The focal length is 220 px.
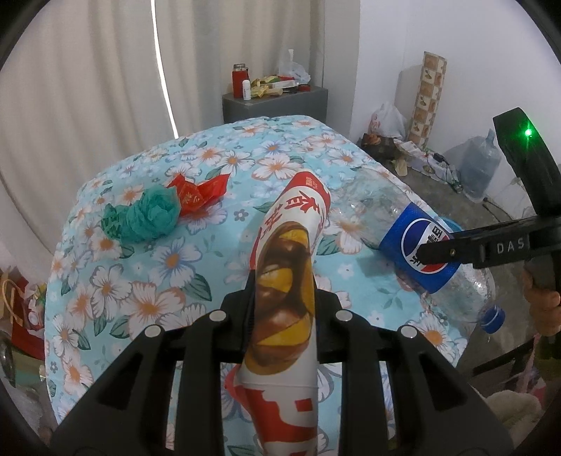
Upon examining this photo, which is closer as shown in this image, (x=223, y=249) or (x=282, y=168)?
(x=223, y=249)

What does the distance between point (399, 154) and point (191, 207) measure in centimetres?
132.3

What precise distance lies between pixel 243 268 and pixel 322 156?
0.827ft

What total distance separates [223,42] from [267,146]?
3.309 feet

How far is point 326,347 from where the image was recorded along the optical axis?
0.061 meters

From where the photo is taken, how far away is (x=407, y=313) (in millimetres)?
168

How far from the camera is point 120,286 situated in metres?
0.184

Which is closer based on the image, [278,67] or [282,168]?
[282,168]

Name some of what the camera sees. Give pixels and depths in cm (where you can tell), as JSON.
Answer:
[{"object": "grey cabinet", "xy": [277, 102], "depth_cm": 93.1}, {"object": "crumpled green tissue", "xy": [144, 221], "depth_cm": 20.3}, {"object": "red wrapper", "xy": [200, 191], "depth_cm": 27.3}, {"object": "red-and-white snack bag", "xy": [288, 267], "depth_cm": 7.8}, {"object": "water jug", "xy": [480, 165]}, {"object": "floral table", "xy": [140, 281], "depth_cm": 19.1}]

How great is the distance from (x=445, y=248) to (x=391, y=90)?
163.6 centimetres

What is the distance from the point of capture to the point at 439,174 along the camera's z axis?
1091 mm

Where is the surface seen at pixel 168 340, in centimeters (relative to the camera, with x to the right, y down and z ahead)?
(-4.1, 4.3, 6.2)

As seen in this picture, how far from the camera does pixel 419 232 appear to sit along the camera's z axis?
16.8 centimetres

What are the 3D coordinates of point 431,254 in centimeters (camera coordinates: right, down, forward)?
(12.9, 2.7, 15.2)

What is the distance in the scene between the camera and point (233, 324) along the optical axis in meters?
0.069

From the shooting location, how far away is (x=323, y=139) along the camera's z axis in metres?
0.414

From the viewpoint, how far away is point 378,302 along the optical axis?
17.9 cm

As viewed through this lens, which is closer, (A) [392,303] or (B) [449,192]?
(A) [392,303]
